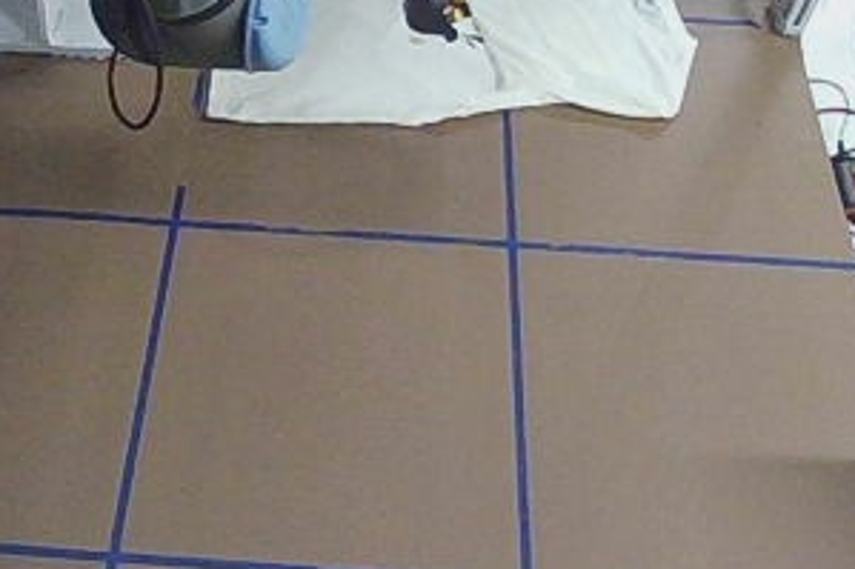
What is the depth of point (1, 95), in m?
1.372
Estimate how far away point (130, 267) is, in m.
1.218
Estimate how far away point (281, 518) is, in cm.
104.5
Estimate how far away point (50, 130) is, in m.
1.340
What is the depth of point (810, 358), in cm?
115.0
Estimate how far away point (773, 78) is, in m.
1.396
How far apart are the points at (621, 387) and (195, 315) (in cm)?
47.0
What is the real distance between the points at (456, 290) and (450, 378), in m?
0.115
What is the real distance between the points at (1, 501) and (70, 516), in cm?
7.2
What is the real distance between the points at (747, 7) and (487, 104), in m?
0.423
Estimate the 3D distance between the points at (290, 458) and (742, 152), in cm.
69.7
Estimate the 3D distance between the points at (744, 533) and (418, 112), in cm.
62.2
